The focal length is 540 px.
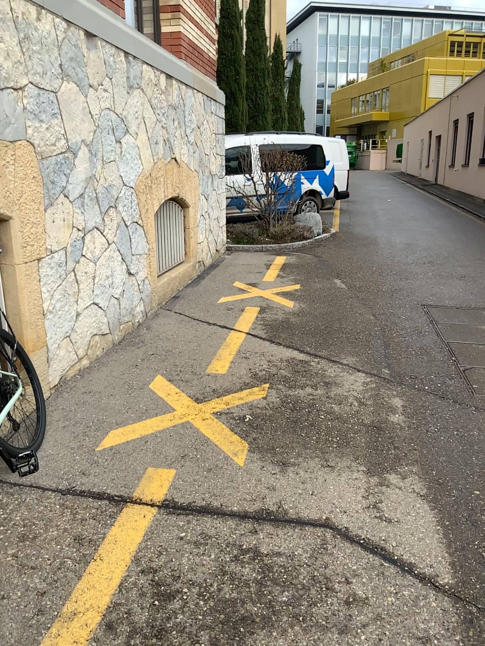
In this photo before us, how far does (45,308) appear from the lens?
3352 millimetres

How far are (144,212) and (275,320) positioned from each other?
155 cm

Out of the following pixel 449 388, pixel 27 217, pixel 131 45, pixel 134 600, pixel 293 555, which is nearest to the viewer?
pixel 134 600

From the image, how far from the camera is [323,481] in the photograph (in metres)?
2.58

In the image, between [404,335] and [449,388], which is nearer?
[449,388]

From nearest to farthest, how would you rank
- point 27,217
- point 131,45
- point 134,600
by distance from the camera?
point 134,600
point 27,217
point 131,45

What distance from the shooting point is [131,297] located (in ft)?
15.6

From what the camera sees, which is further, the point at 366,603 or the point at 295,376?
the point at 295,376

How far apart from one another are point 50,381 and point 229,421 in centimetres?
123

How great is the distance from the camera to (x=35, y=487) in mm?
2525

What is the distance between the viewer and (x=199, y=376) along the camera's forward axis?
3.80m

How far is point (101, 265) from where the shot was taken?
4.07 metres

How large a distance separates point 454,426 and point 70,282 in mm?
2584

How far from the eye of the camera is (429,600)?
1911 millimetres

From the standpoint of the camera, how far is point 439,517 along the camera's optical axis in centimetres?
234

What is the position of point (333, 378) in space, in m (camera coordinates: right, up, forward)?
(0.65, -0.44, 3.78)

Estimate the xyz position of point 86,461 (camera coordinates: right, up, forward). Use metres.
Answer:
(-0.79, -0.74, 2.72)

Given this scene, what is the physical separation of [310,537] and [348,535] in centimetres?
16

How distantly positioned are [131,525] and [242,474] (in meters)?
0.60

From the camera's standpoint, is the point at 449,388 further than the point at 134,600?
Yes

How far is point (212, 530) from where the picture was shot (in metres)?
2.26

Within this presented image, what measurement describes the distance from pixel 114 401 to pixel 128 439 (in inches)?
20.1

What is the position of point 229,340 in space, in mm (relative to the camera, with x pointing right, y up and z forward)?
(-96, -205, 4445)
